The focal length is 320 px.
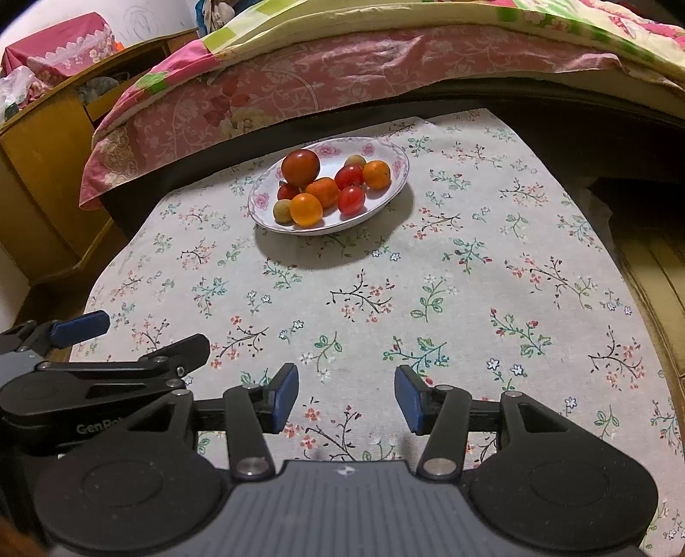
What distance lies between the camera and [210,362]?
0.837 ft

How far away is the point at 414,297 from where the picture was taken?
0.248 meters

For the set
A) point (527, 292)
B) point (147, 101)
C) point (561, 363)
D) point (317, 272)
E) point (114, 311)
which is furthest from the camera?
point (147, 101)

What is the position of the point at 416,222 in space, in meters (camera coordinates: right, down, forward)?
(0.068, -0.073, 0.295)

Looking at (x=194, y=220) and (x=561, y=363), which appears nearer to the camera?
(x=561, y=363)

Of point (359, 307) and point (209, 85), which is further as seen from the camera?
point (209, 85)

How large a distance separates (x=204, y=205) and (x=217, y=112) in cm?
14.5

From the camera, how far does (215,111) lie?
1.271ft

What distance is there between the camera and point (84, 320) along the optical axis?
171 mm

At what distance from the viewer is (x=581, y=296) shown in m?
0.206

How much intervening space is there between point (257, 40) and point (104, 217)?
0.816m

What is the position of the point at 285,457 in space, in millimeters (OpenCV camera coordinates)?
(-40, 106, 195)

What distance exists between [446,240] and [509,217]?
74 mm

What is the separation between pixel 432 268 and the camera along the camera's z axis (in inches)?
10.28

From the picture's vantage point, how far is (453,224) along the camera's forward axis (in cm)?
28.5

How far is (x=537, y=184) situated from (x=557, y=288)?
14.2 cm

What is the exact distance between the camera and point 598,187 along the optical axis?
54.4 centimetres
